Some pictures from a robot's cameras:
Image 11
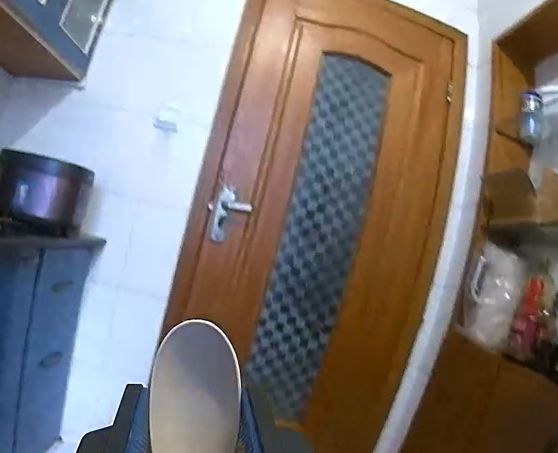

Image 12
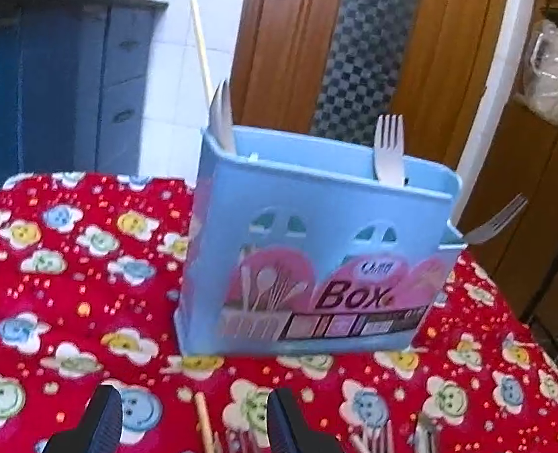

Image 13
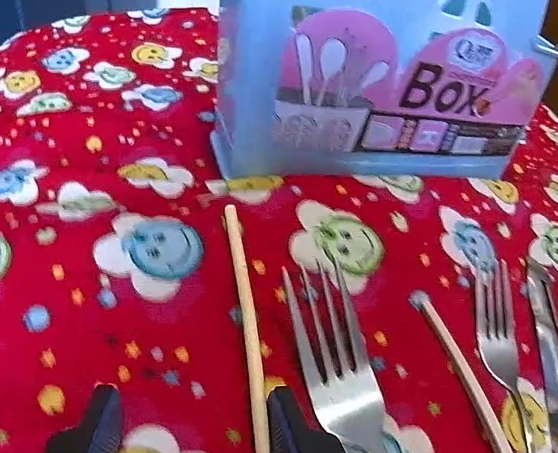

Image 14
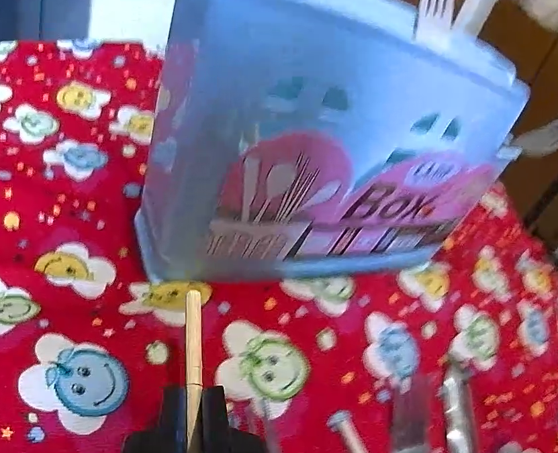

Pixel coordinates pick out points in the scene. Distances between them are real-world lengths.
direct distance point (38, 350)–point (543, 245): 2 ft
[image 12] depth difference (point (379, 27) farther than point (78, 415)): 4 ft
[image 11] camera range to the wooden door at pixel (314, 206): 4 ft
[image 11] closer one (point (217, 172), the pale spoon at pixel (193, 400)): The pale spoon at pixel (193, 400)
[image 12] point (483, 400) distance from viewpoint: 1 ft
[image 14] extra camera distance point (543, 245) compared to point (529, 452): 1 ft
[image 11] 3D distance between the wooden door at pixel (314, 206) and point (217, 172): 1 ft
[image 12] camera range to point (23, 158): 2 ft
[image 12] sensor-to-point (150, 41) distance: 4 ft
